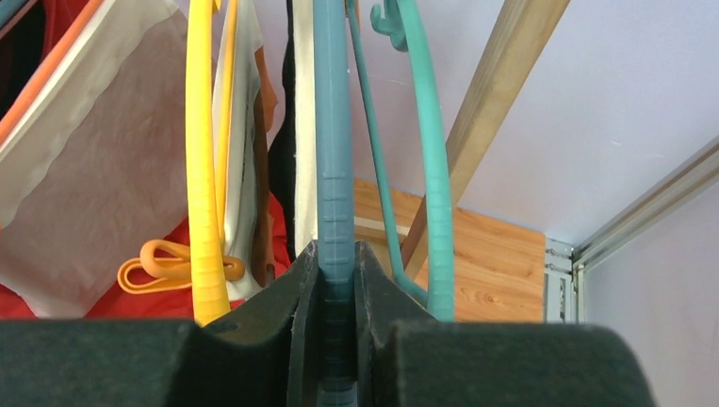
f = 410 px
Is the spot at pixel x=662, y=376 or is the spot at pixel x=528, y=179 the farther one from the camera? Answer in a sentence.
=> Given the spot at pixel x=662, y=376 and the spot at pixel x=528, y=179, the farther one from the lens is the spot at pixel x=528, y=179.
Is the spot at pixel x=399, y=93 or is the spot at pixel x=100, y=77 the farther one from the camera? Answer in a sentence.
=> Given the spot at pixel x=399, y=93 and the spot at pixel x=100, y=77, the farther one from the lens is the spot at pixel x=399, y=93.
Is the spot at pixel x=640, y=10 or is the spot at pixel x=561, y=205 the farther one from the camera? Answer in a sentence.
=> Given the spot at pixel x=640, y=10 and the spot at pixel x=561, y=205, the farther one from the lens is the spot at pixel x=561, y=205.
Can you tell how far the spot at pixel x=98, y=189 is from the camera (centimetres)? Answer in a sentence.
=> From the viewpoint of this photo, the spot at pixel x=98, y=189 is 35.8 centimetres away.
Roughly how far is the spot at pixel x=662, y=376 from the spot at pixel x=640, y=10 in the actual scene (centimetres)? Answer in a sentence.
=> The 3D distance between the spot at pixel x=662, y=376 and the spot at pixel x=640, y=10 comes to 42.1 centimetres.
